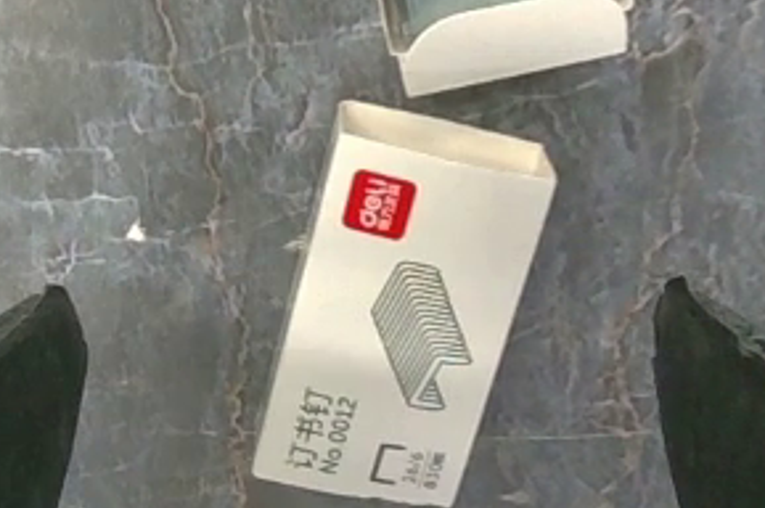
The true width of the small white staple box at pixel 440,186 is 3 centimeters.
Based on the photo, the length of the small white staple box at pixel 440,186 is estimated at 6 centimeters.
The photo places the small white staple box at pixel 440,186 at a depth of 15 centimeters.
